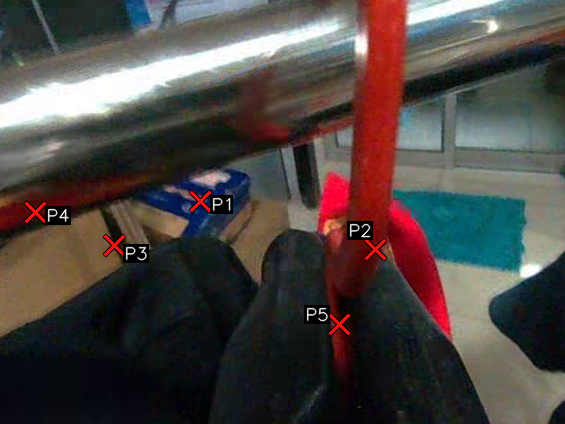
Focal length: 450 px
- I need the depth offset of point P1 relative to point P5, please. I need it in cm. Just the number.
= 92.3
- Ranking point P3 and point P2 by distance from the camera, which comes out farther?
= point P3
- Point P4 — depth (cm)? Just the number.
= 9.0
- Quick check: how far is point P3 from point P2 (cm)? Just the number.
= 88.1
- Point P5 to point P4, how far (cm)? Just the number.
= 6.5
